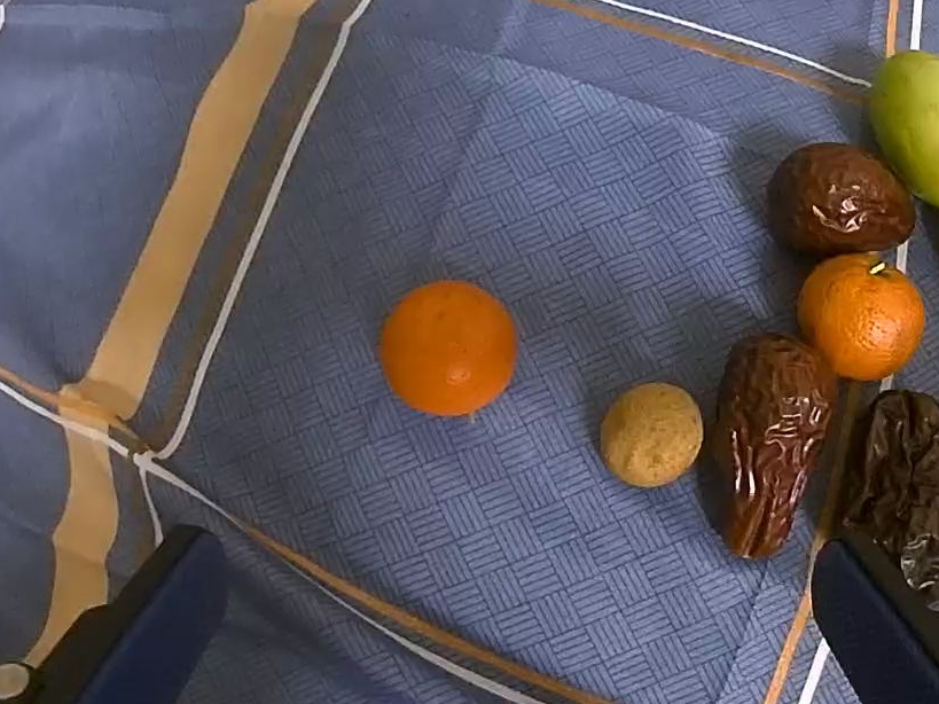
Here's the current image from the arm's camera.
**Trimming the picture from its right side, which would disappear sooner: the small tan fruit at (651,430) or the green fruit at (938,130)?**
the green fruit

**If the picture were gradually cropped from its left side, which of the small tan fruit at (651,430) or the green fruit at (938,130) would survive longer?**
the green fruit

